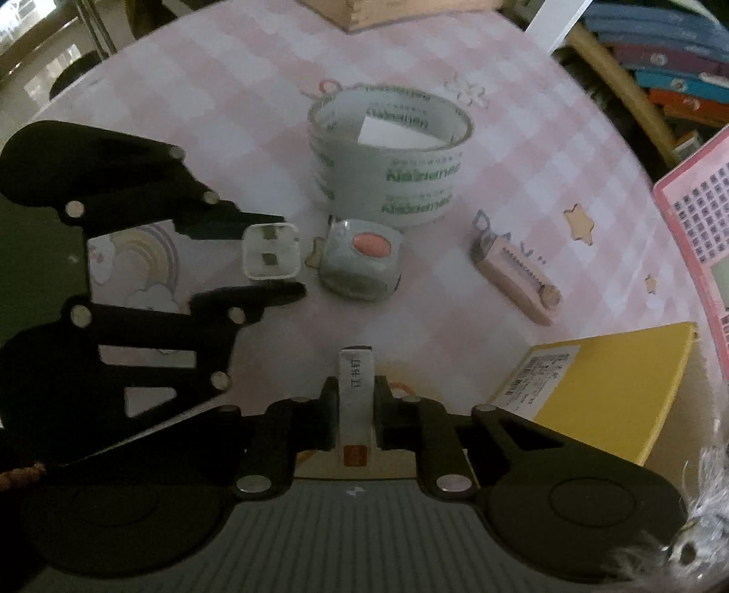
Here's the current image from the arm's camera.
Query: What's the distance to the point at x=448, y=470 from the camera position (centimetres)?
Result: 5.9 centimeters
Query: depth from camera for the point at x=234, y=149
(in centimetres)
Result: 19.5 centimeters
Query: Guess how far the point at x=415, y=92 is from the lens. (in centimetres)
Result: 16.8 centimeters
